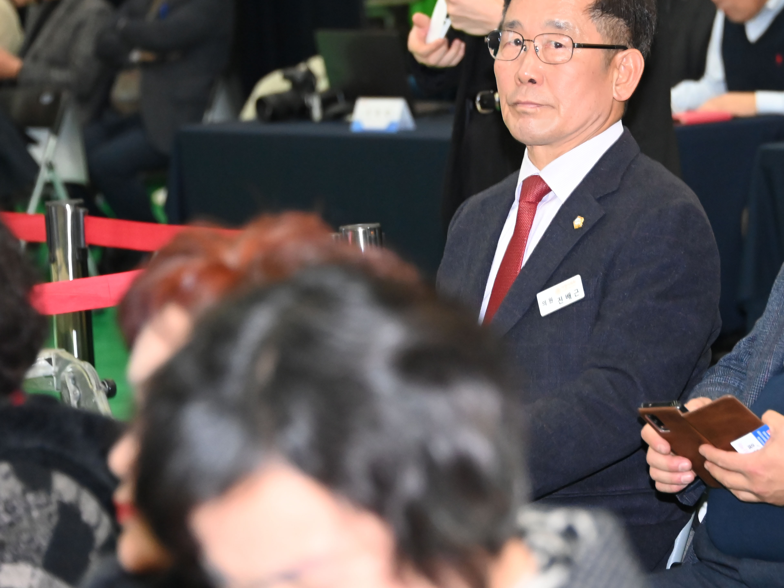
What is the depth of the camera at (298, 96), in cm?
1110.0
